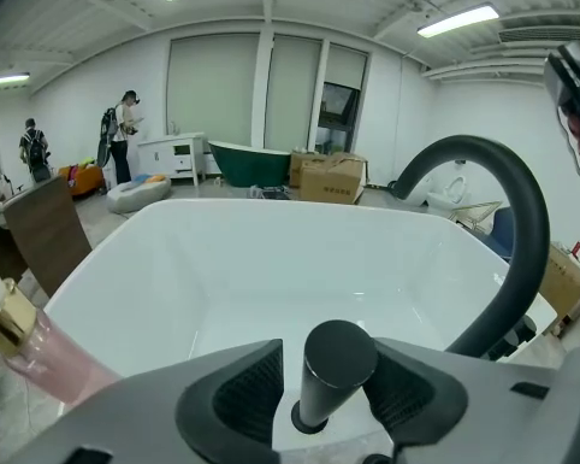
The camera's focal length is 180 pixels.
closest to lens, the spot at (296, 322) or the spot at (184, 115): The spot at (296, 322).
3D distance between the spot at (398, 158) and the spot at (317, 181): 7.4 feet.
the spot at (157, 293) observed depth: 1.9 feet.
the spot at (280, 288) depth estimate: 2.9 feet.
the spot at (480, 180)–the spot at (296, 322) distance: 10.6 feet.
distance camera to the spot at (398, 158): 10.5 feet.
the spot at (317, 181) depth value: 7.4 feet.
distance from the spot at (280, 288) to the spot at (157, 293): 1.8 feet.
